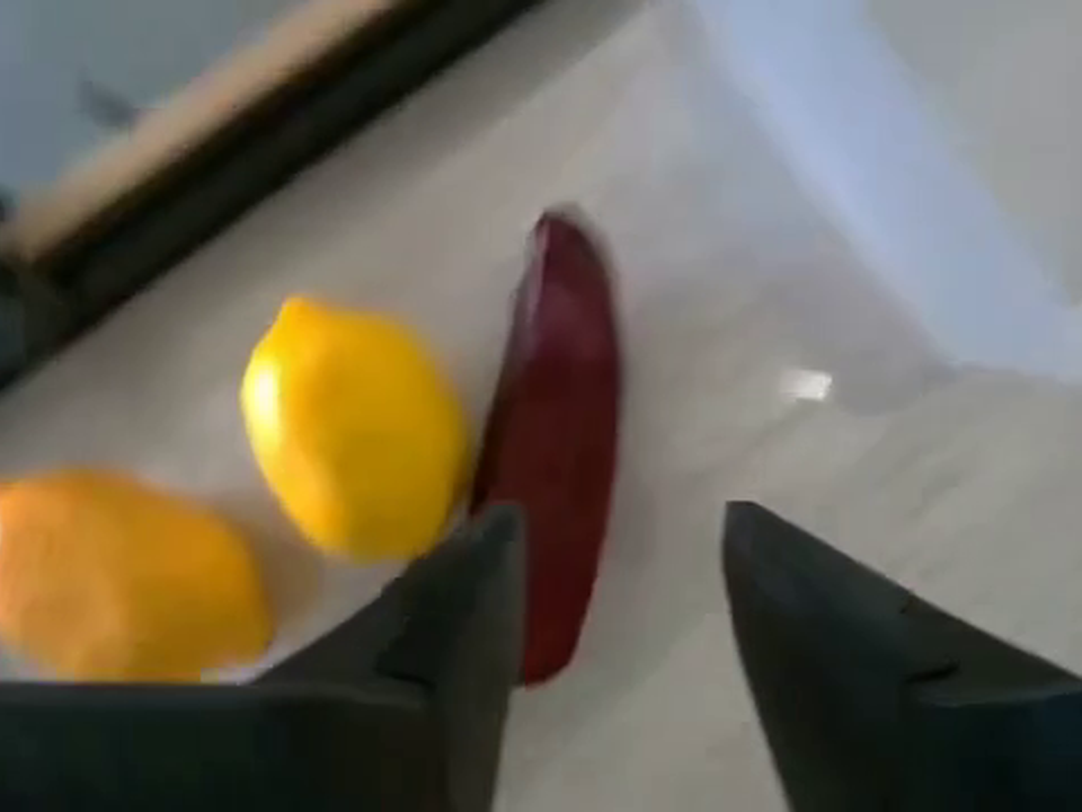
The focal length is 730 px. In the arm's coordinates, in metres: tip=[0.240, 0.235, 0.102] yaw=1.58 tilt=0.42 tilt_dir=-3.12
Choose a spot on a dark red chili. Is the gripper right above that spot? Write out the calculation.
Dark red chili: at (560, 452)
Going straight down, the gripper lands at: (609, 509)
Gap right in the image ≈ -0.013 m
Gap up in the image ≈ 0.015 m
Image right, in the arm's axes = (cos(yaw), sin(yaw)) = (cos(1.58), sin(1.58)) = (-0.009, 1.000)
Image up, in the arm's axes = (-sin(yaw), cos(yaw)) = (-1.000, -0.009)
Move = gap right * image right + gap up * image up = -0.013 * (-0.009, 1.000) + 0.015 * (-1.000, -0.009) = (-0.015, -0.013) m
Goal = tip + move = (0.240, 0.235) + (-0.015, -0.013) = (0.225, 0.222) m
Length of the move = sqrt((-0.015)^2 + (-0.013)^2) = 0.01985 m
Lined up (within 0.02 m)? 0.01985 < 0.02, so yes
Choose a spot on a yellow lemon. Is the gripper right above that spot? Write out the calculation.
Yellow lemon: at (357, 425)
Going straight down, the gripper lands at: (609, 509)
Gap right in the image ≈ -0.060 m
Gap up in the image ≈ 0.021 m
Image right, in the arm's axes = (cos(yaw), sin(yaw)) = (cos(1.58), sin(1.58)) = (-0.009, 1.000)
Image up, in the arm's axes = (-sin(yaw), cos(yaw)) = (-1.000, -0.009)
Move = gap right * image right + gap up * image up = -0.060 * (-0.009, 1.000) + 0.021 * (-1.000, -0.009) = (-0.020, -0.060) m
Goal = tip + move = (0.240, 0.235) + (-0.020, -0.060) = (0.220, 0.175) m
Length of the move = sqrt((-0.020)^2 + (-0.060)^2) = 0.063 m
Lined up (within 0.02 m)? 0.063 >= 0.02, so no
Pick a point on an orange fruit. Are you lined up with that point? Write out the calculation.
Orange fruit: at (113, 574)
Going straight down, the gripper lands at: (609, 509)
Gap right in the image ≈ -0.115 m
Gap up in the image ≈ -0.013 m
Image right, in the arm's axes = (cos(yaw), sin(yaw)) = (cos(1.58), sin(1.58)) = (-0.009, 1.000)
Image up, in the arm's axes = (-sin(yaw), cos(yaw)) = (-1.000, -0.009)
Move = gap right * image right + gap up * image up = -0.115 * (-0.009, 1.000) + (-0.013) * (-1.000, -0.009) = (0.014, -0.115) m
Goal = tip + move = (0.240, 0.235) + (0.014, -0.115) = (0.254, 0.120) m
Length of the move = sqrt(0.014^2 + (-0.115)^2) = 0.116 m
Lined up (within 0.02 m)? 0.116 >= 0.02, so no
